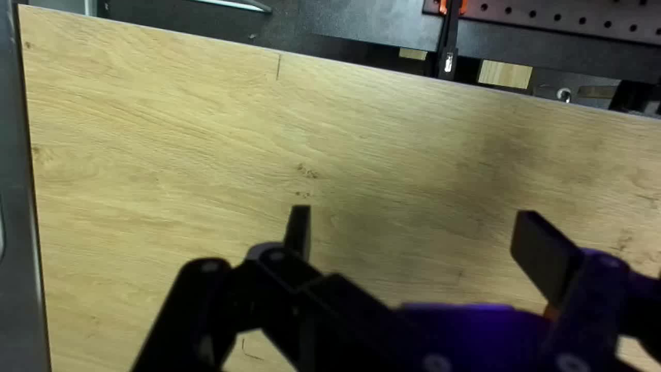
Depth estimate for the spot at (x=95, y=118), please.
I'd say 43.0 cm.
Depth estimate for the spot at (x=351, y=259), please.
I'd say 43.6 cm.
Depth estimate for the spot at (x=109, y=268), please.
I'd say 49.2 cm.
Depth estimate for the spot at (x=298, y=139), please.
I'd say 40.3 cm.
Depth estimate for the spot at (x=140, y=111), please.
I'd say 41.9 cm.
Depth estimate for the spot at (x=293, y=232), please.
I'd say 13.3 cm.
